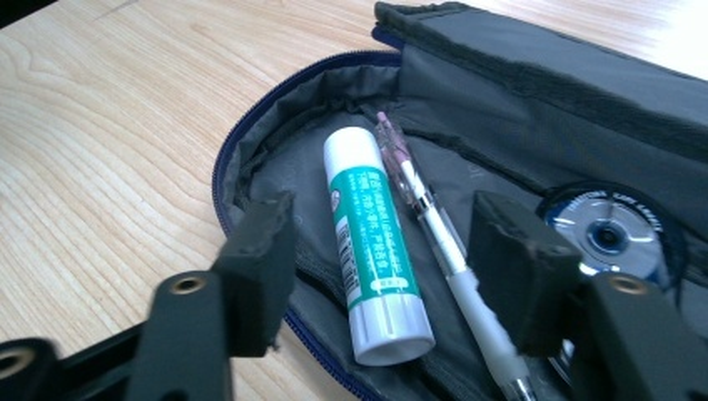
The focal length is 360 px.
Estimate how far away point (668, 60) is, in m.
0.21
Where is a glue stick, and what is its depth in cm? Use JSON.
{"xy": [373, 251], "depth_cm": 12.3}
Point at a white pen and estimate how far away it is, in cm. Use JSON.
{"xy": [443, 251], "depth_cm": 14.2}
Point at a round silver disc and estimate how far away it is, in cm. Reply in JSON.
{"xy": [608, 233], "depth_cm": 13.0}
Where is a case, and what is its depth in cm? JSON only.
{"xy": [533, 92], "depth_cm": 14.7}
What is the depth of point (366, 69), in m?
0.19
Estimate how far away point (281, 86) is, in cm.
16.6
